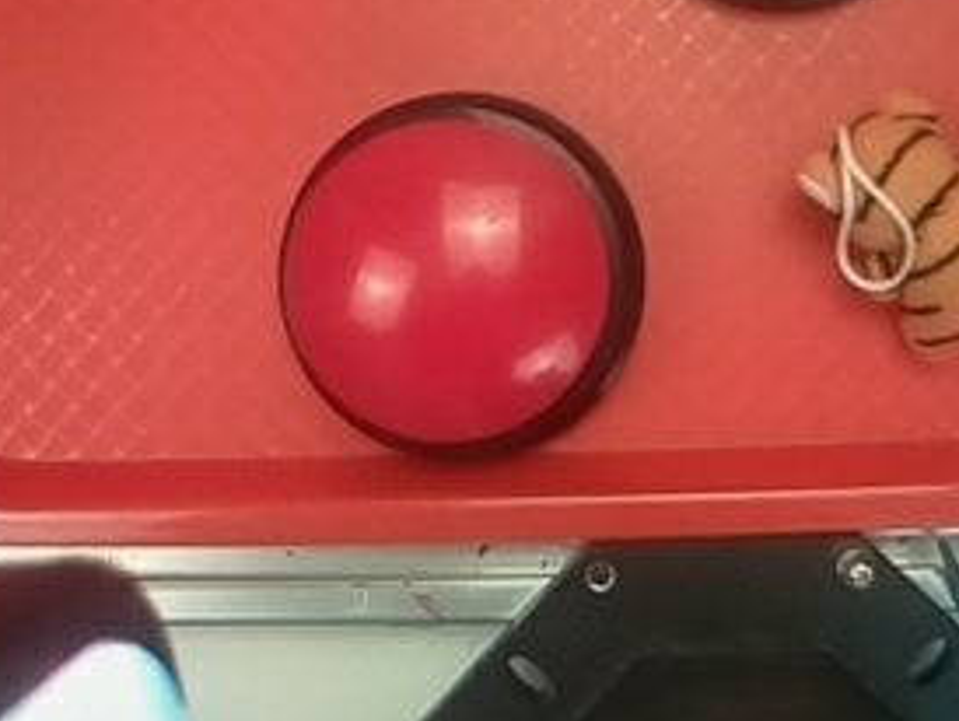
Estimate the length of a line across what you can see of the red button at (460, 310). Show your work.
Real size: about 8.2 cm
Edges: (460, 96), (460, 456)
Apparent size = 456 - 96 = 360 px
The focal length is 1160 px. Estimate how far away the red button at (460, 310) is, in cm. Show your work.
Depth = focal length * real size / apparent size = 1160 * 8.2 / 360 = 26.4 cm
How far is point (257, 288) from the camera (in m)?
0.280
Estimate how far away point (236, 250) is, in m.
0.281
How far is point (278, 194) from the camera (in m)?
0.281
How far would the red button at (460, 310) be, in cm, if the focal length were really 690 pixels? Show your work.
Depth = focal length * real size / apparent size = 690 * 8.2 / 360 = 15.7 cm
